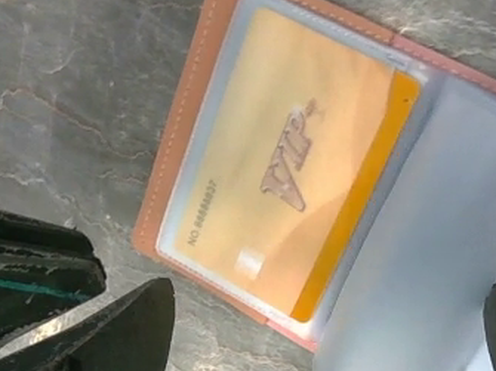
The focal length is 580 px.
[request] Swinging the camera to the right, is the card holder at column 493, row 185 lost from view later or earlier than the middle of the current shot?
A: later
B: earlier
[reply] A
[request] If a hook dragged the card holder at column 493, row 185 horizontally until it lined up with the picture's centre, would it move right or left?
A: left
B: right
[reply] A
